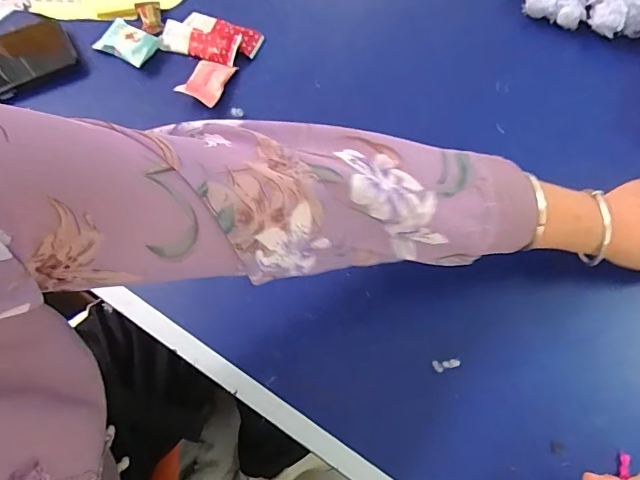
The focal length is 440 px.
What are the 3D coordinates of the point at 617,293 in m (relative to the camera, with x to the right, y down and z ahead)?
(0.276, 0.050, 0.395)

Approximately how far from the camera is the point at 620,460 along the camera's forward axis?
1.102 feet

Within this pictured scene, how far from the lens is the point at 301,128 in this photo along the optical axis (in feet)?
0.967

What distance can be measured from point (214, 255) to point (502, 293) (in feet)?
0.901

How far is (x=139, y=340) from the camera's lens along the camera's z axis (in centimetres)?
51.5

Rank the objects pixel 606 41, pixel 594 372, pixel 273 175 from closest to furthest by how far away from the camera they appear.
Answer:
1. pixel 273 175
2. pixel 594 372
3. pixel 606 41

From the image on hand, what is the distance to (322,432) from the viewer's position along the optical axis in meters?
0.359

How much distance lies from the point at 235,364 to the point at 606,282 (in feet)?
1.135

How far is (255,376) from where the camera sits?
37.7cm

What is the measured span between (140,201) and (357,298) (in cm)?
23.3

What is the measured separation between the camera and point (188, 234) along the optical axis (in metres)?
0.232

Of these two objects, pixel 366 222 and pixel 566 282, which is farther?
pixel 566 282

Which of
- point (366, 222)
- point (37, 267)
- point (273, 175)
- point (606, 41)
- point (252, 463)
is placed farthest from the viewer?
point (252, 463)

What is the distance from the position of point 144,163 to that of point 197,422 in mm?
417

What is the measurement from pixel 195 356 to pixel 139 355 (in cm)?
16.0

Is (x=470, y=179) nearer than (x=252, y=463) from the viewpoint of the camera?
Yes

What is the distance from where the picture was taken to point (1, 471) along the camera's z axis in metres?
0.233

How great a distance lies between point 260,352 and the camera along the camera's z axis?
15.32 inches

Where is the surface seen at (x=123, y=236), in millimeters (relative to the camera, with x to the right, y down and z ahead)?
(-92, -1, 215)

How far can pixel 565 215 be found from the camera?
0.353 metres

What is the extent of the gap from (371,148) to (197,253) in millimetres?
133

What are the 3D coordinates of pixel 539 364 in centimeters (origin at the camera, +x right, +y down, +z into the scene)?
(19.6, 11.1, 37.9)

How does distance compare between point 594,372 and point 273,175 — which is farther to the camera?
point 594,372
